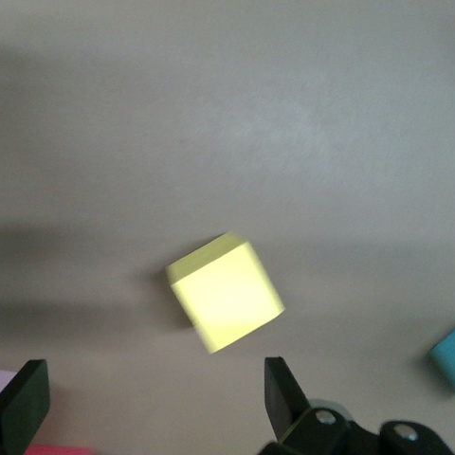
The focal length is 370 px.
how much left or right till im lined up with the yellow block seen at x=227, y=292 4.4 cm right
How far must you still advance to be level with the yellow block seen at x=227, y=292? 10.0 cm
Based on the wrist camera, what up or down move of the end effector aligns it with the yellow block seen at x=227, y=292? 0.3 cm up
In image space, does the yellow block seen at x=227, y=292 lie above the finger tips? yes
